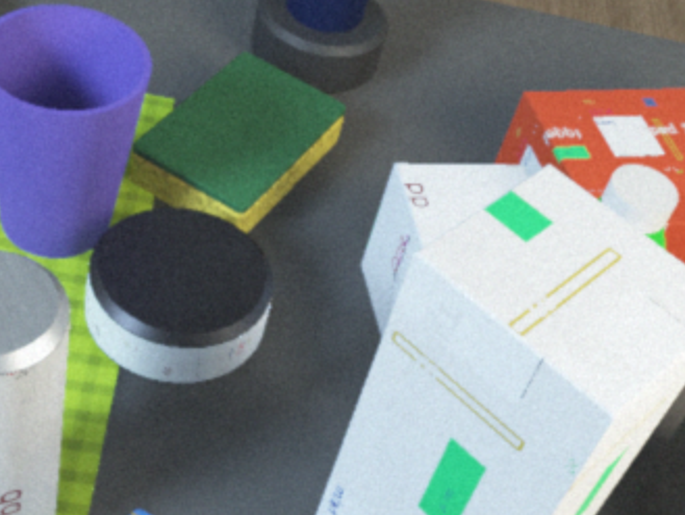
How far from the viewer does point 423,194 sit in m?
0.564

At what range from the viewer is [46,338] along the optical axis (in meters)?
0.387

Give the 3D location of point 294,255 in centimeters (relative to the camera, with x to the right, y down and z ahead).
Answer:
(-2.5, -0.1, 62.2)

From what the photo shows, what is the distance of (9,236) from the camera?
584 mm

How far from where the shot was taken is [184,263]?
553 millimetres

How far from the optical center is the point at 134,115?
0.535 meters

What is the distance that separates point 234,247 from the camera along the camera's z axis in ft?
1.858

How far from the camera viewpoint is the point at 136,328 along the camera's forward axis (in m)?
0.525

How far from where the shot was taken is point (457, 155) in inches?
27.66

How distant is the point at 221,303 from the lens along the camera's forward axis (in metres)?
0.542

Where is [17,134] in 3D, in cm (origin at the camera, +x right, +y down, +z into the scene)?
(-14.0, -5.3, 51.8)
